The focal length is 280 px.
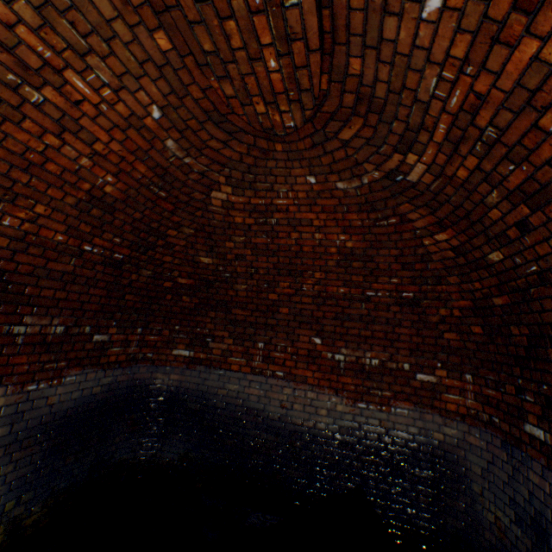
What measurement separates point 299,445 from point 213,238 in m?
3.05

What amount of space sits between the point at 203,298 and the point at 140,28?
10.5 ft

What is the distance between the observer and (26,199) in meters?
2.23

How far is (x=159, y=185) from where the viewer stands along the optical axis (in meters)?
2.96

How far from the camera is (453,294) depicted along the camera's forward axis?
313 centimetres

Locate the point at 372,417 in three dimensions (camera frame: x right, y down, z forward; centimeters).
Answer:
(124, 184, 357)

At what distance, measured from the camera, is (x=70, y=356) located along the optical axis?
3074mm

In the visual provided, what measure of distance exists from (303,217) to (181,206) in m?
1.49

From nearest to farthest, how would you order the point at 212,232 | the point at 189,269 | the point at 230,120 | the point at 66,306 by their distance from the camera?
1. the point at 230,120
2. the point at 66,306
3. the point at 212,232
4. the point at 189,269

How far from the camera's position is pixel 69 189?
95.0 inches

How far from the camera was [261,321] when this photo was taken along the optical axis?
160 inches

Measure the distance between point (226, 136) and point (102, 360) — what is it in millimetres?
3081

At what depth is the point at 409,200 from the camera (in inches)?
107

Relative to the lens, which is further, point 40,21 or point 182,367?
point 182,367

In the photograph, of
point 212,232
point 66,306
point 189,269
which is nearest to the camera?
point 66,306

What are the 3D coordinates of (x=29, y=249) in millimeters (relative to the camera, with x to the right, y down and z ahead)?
(-2180, -233, 2443)

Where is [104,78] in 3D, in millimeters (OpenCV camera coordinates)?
(-1180, -1358, 1902)

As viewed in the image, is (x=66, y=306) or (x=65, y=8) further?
(x=66, y=306)

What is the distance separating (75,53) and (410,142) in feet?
7.74

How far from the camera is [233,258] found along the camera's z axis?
3.97 metres

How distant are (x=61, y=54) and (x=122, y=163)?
0.90m

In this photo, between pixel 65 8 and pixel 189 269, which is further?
pixel 189 269

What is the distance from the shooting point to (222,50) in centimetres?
171
